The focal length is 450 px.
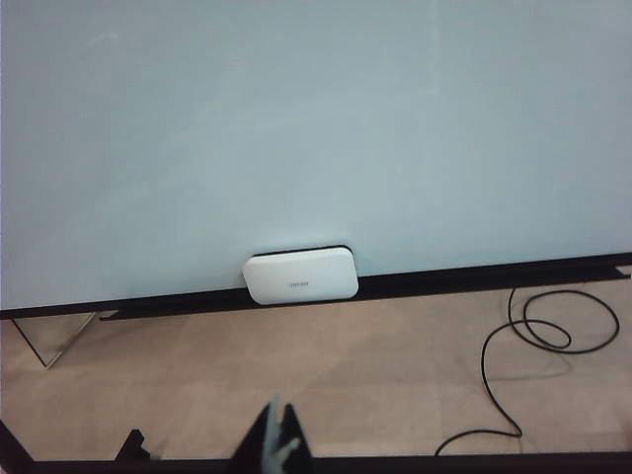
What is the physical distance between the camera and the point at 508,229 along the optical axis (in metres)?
0.461

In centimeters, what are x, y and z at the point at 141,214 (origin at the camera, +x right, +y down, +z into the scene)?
(-21.0, -2.4, 52.6)

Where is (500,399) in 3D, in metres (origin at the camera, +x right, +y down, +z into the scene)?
(0.444, 0.408, 1.124)

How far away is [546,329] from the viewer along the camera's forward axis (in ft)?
4.219

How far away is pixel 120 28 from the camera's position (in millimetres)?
422

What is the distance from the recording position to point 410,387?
4.013 feet

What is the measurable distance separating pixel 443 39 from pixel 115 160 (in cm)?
35.9

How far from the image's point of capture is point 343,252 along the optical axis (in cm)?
48.2

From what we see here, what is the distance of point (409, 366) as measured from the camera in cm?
128.8

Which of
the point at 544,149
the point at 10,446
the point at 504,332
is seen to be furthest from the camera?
the point at 504,332

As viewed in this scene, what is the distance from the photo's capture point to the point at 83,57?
1.452 ft

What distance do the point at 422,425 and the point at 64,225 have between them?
3.043 feet

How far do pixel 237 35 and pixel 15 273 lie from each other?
1.507ft

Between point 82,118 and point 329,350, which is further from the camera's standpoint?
point 329,350

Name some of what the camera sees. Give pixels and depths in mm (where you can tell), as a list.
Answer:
- whiteboard (297,129): 443 mm
- black cable (538,337)

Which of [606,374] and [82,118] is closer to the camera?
[82,118]

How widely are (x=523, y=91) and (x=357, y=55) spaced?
0.485 ft

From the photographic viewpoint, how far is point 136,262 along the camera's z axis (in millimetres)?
566
